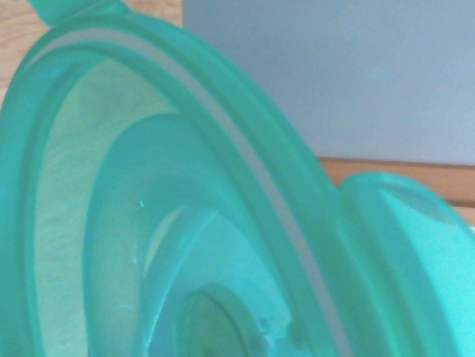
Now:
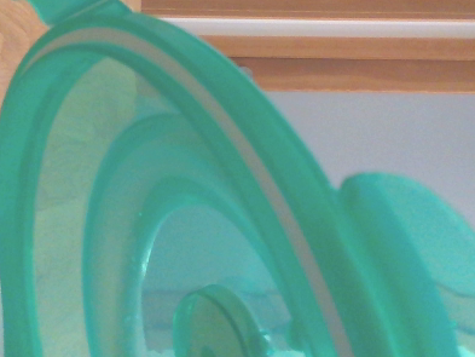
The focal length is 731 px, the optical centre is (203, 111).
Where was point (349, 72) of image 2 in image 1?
out of view
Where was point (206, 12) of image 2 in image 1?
out of view
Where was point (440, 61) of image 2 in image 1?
out of view
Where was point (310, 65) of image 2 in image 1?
out of view
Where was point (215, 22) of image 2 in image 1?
out of view
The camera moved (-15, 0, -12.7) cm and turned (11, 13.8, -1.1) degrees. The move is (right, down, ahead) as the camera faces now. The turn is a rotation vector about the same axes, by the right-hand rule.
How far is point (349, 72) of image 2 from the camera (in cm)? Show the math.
Match in image 1: out of view, so can't triangulate
Depth by eye ≈ 307.6 cm
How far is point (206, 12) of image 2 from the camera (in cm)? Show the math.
Match in image 1: out of view, so can't triangulate
Depth by eye ≈ 274.9 cm
